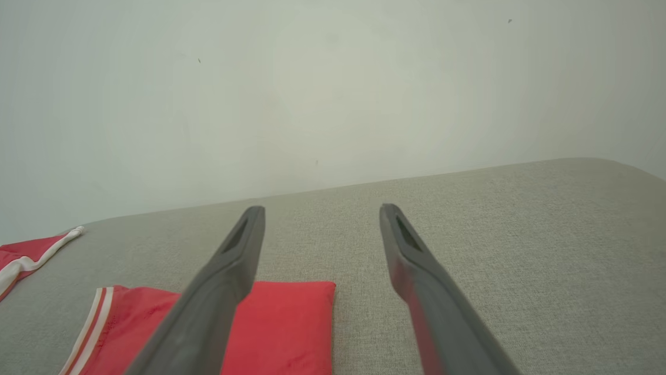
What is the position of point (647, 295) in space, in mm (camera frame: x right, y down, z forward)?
(234, 80, 197)

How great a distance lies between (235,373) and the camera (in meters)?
0.192

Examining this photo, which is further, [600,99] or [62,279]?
[600,99]

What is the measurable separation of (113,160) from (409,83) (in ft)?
2.290

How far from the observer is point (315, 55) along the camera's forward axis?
0.542 meters

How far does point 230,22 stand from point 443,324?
2.024 feet

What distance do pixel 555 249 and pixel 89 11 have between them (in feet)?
2.781

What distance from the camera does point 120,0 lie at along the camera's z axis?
54.3 cm

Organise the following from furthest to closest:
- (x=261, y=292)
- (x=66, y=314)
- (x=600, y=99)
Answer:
(x=600, y=99), (x=66, y=314), (x=261, y=292)

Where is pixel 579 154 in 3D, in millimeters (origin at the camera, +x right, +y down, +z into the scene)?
(478, -64, 548)

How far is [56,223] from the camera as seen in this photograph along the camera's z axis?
794mm

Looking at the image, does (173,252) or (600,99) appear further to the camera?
(600,99)

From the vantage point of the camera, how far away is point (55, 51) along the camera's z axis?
1.958 ft

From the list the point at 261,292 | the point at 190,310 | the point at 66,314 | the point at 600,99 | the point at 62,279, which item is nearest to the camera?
the point at 190,310

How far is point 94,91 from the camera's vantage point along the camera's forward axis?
2.035 feet

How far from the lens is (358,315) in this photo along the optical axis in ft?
0.748

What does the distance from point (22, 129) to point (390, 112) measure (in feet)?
2.923

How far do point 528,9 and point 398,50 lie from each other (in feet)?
0.708

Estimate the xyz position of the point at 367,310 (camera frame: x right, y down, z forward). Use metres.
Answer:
(0.028, 0.101, 0.231)

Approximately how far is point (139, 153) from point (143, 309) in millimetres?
537

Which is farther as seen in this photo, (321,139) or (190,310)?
(321,139)

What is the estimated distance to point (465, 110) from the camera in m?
0.546

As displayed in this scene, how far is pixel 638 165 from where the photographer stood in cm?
53.8
